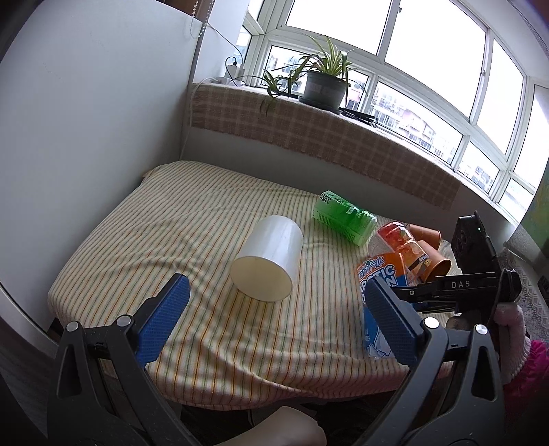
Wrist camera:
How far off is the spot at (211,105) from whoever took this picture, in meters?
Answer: 0.514
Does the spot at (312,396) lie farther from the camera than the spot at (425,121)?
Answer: no
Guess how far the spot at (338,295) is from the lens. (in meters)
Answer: 0.274
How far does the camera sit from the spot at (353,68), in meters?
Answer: 0.988
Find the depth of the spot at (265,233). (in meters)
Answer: 0.248
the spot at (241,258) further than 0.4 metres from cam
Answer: no
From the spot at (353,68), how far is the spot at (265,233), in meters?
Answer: 1.282
